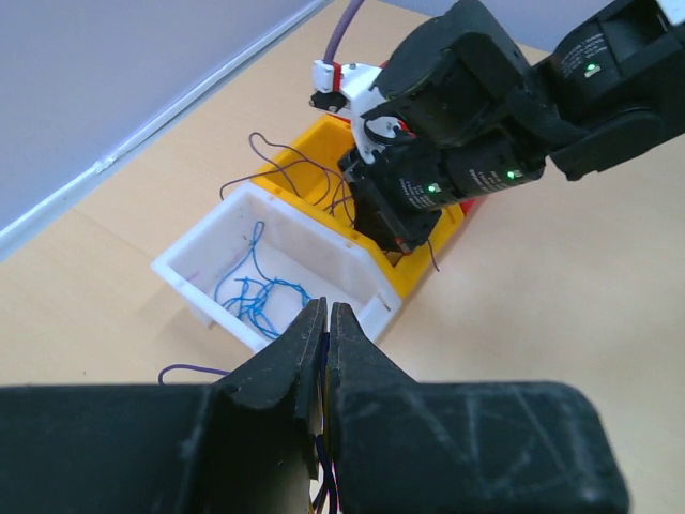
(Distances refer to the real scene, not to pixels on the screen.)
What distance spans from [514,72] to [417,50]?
5.5 cm

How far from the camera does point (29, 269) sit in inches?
17.36

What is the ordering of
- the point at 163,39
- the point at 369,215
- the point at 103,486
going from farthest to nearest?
1. the point at 163,39
2. the point at 369,215
3. the point at 103,486

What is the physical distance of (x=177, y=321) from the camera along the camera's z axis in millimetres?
405

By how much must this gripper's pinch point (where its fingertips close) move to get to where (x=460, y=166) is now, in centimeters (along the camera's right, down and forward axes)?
(8.4, -8.1, 13.2)

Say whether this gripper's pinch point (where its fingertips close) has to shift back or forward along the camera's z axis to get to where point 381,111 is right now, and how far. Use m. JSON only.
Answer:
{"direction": "forward", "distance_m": 0.114}

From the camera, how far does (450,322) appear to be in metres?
0.40

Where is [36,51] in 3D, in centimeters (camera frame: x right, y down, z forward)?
(-31.3, -21.4, 42.0)

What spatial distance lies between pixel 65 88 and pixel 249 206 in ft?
0.87

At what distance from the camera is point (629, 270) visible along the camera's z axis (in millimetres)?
428

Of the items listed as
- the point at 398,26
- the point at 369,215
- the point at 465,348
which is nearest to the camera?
the point at 369,215

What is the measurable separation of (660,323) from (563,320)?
0.09 m

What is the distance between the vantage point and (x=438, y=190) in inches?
11.90

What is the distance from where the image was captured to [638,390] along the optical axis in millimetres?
363

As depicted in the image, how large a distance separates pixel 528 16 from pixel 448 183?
0.51 metres

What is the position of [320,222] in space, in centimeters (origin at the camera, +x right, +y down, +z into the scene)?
(-2.2, -3.6, 37.2)

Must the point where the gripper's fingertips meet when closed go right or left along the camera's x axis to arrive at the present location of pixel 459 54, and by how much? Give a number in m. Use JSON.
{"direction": "right", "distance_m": 0.066}

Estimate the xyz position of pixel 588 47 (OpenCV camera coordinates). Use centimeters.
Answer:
(13.2, -11.7, 22.5)

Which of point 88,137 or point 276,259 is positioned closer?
point 276,259

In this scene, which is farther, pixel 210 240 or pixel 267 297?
pixel 267 297

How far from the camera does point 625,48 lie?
21.2 centimetres

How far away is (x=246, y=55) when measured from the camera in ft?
2.13

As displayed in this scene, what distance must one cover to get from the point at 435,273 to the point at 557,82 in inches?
8.86

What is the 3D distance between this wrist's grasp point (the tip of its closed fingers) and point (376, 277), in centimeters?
21.4

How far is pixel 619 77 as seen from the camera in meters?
0.21

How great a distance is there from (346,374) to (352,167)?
26.1cm

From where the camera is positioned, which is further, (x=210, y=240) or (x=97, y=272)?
(x=97, y=272)
